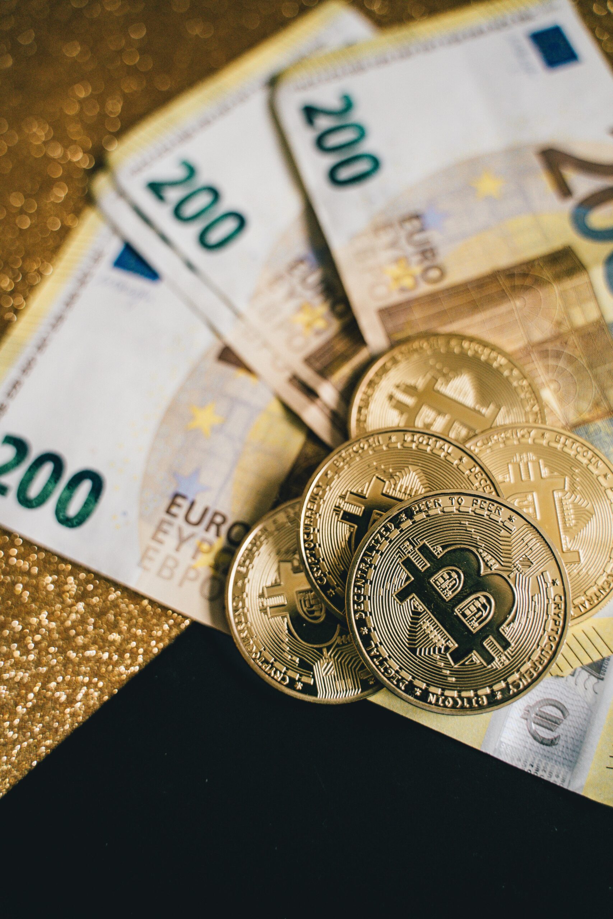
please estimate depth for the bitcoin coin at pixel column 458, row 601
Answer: around 5 inches
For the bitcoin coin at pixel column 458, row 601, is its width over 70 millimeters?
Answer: no
